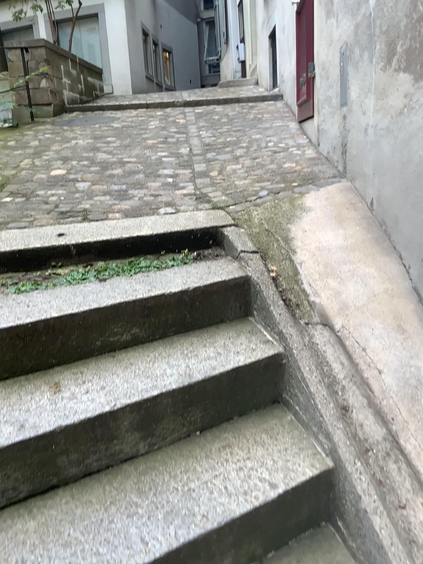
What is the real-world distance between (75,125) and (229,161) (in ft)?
7.81

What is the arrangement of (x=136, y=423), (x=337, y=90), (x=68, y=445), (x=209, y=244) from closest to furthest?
(x=68, y=445), (x=136, y=423), (x=209, y=244), (x=337, y=90)

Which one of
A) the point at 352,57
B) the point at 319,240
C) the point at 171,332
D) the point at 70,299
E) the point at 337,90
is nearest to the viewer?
the point at 70,299

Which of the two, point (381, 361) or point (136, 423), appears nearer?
point (136, 423)

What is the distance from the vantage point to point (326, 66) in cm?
298

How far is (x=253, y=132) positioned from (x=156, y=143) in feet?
2.73

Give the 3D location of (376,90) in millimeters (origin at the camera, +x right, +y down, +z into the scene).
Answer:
(693, -774, 1955)

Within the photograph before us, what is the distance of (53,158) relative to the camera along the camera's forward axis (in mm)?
3562

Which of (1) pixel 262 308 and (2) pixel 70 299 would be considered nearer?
(2) pixel 70 299

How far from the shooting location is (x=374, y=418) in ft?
4.32

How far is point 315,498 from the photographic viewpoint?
49.6 inches

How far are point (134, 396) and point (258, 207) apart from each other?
1.34 metres

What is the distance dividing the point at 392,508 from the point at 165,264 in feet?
3.71

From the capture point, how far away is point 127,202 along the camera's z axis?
251 cm

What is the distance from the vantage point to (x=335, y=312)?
62.6 inches

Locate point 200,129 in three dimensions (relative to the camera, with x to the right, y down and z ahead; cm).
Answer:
(-9, -133, 427)

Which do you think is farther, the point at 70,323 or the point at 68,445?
the point at 70,323

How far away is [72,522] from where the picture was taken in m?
1.09

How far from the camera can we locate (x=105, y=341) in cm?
155

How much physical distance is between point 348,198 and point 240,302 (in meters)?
0.89

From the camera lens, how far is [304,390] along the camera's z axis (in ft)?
4.56

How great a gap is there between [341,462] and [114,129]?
3.99 m

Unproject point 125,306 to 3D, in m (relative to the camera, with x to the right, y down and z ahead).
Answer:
(-0.28, 0.10, 1.56)
